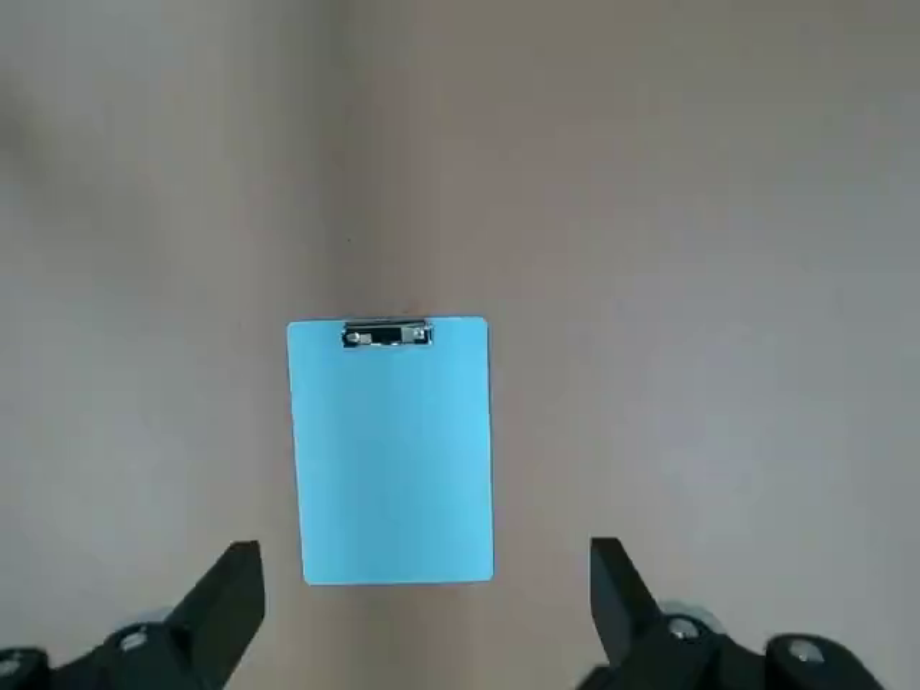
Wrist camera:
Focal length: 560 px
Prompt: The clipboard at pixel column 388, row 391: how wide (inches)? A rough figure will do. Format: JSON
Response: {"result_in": 9}

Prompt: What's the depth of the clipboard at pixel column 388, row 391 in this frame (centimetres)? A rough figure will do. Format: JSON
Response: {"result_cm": 63}

